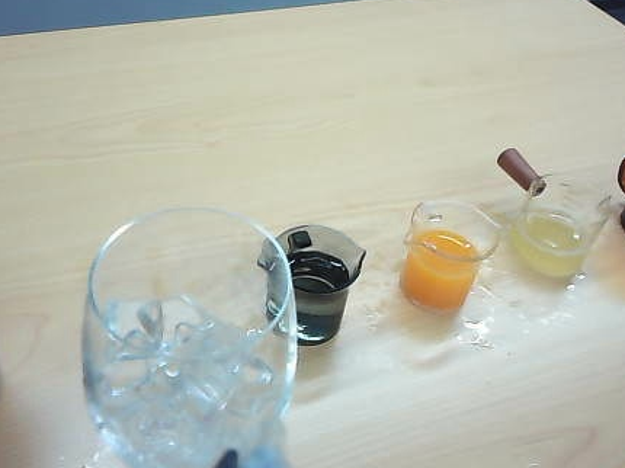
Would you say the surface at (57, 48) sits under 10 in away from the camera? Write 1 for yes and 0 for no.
0
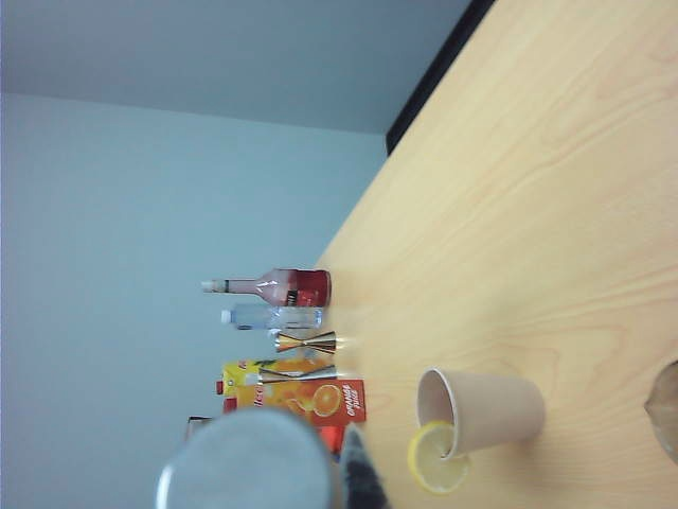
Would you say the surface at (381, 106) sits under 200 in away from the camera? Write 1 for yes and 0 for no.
1
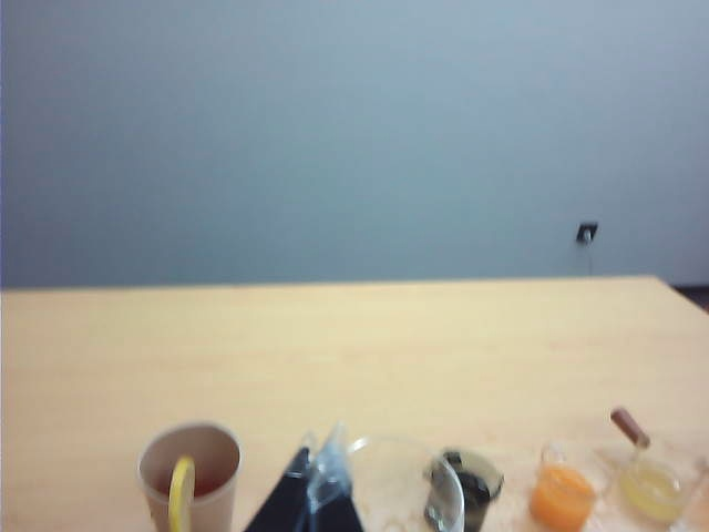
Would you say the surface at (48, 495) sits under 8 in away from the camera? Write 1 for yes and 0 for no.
0
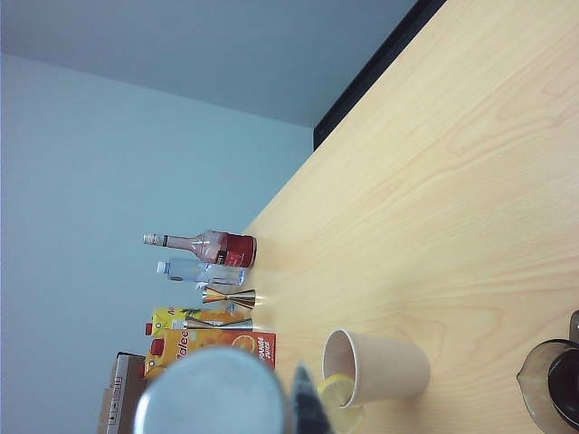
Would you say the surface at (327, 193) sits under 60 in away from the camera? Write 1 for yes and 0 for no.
1
